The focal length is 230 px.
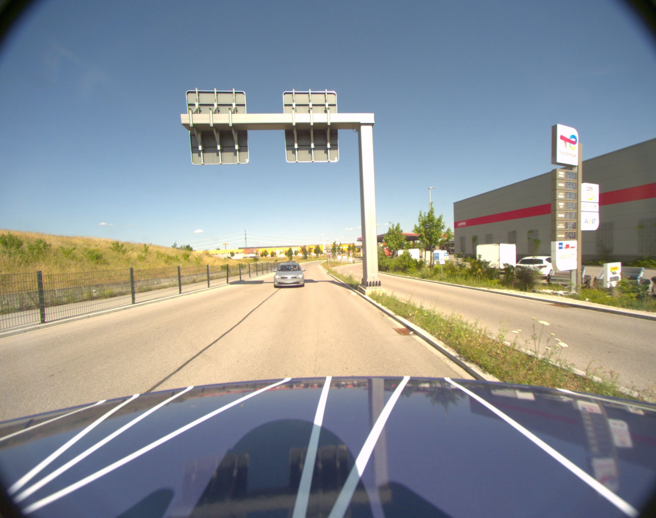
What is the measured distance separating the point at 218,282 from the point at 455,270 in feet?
61.3

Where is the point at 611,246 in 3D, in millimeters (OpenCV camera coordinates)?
(22548, -1156, 18393)

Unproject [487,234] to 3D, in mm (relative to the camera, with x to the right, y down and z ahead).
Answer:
(20879, -3577, 30373)

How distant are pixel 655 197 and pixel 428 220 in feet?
50.1

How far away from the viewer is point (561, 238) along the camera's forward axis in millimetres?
8508

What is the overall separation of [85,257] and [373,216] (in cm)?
2351

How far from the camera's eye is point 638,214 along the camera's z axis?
16843mm

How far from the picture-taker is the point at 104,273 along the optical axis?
56.2 ft

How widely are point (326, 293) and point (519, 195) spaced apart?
27300 millimetres

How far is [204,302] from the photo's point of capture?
953cm

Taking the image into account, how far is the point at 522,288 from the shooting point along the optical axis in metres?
10.1

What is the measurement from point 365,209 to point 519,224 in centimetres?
2593

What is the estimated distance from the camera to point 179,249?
3966 centimetres

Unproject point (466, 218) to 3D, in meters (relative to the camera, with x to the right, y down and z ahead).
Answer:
(20.30, -6.42, 34.07)

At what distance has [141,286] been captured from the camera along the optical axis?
14.2m

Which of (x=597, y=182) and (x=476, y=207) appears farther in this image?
(x=476, y=207)

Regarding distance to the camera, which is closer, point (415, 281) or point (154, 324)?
point (154, 324)

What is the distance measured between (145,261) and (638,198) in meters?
42.0

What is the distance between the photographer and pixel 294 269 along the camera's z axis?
1493 cm

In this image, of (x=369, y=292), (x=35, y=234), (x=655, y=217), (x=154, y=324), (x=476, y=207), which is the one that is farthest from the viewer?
(x=476, y=207)

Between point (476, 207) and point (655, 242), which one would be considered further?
point (476, 207)

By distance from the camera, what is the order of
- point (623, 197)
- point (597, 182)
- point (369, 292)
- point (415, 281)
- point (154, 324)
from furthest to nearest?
point (597, 182) → point (623, 197) → point (415, 281) → point (369, 292) → point (154, 324)

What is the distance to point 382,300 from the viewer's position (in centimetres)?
834
